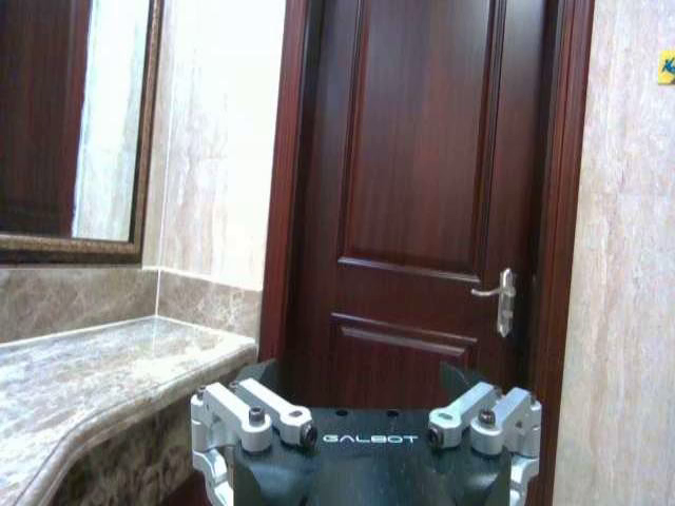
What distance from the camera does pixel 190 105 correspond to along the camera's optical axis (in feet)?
3.719

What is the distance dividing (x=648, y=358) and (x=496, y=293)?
14.03 inches

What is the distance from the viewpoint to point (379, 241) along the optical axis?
3.533 ft

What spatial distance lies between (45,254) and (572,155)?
1277 millimetres

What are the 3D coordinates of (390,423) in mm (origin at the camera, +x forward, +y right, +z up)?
(133, 18, -49)

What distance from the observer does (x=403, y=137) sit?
1072 millimetres

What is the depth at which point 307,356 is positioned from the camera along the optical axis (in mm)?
1107

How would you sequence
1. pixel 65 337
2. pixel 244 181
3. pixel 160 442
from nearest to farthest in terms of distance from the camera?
pixel 160 442 < pixel 65 337 < pixel 244 181

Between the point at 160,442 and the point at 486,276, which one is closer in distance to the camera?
the point at 160,442

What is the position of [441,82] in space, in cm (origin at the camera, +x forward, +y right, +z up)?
(105.3, 29.9, 40.2)

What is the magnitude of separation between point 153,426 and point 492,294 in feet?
2.859

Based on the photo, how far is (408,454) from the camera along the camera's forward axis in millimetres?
119

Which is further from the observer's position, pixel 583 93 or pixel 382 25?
pixel 382 25

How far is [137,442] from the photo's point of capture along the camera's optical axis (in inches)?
25.05

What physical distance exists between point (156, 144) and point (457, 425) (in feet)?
3.944

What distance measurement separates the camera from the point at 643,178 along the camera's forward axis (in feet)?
2.795

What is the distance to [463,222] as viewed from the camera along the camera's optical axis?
1026 mm

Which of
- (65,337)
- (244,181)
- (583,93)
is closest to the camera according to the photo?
(65,337)

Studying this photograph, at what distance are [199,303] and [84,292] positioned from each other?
29.5 centimetres

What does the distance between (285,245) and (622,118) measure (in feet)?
3.036

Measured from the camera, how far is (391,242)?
106.8 cm

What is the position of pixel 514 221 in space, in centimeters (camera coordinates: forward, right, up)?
(99.7, 49.5, 7.6)

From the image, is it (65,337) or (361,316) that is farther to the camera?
(361,316)
